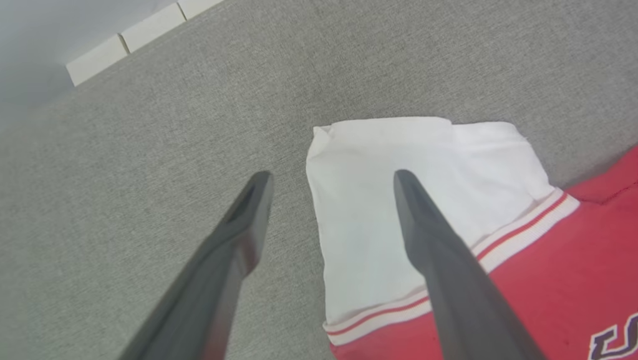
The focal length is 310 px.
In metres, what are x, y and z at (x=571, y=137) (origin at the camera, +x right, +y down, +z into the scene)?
(0.160, -0.027, 0.176)

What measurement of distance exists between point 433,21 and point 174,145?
0.19m

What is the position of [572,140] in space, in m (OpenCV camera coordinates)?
(0.160, -0.025, 0.176)

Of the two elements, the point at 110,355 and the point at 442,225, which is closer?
the point at 442,225

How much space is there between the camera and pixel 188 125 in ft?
0.66

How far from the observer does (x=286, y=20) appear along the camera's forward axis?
0.648 feet

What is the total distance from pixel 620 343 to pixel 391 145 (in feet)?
0.65

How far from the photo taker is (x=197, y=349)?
2.61 inches

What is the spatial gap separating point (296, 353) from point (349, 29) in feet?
0.68

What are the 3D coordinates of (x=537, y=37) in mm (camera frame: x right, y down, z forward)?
(141, -92, 177)

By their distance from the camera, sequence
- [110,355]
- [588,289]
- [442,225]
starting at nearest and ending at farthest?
[442,225] < [588,289] < [110,355]

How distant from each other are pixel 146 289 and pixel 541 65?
0.29m

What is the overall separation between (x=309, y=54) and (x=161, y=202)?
0.13 metres

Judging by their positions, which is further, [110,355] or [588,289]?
[110,355]

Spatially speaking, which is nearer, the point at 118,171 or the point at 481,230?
the point at 481,230

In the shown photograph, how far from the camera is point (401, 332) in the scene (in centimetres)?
18.9

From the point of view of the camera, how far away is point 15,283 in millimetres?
215

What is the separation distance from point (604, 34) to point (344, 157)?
0.19 meters

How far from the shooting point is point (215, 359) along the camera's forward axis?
0.07 meters

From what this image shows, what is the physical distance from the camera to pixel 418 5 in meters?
0.19

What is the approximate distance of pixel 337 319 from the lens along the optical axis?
0.632 ft

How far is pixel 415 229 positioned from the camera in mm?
82

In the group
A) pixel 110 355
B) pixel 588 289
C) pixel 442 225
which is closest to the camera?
pixel 442 225
